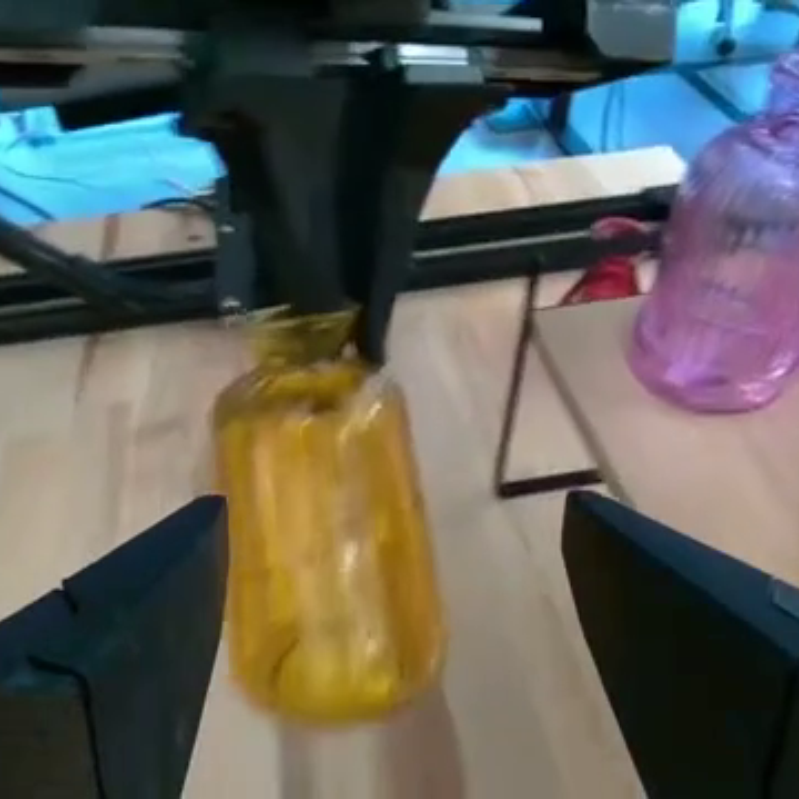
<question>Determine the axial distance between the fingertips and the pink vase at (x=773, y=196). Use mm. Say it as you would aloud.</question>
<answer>one hundred fifty-one millimetres</answer>
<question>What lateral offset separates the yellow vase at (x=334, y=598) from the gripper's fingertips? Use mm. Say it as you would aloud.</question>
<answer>ten millimetres to the left</answer>
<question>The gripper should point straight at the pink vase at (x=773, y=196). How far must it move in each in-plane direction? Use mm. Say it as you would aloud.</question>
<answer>one hundred thirty-six millimetres to the right, thirty-six millimetres up</answer>
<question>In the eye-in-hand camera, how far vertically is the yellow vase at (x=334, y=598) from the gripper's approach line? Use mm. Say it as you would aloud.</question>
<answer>sixty-three millimetres down</answer>
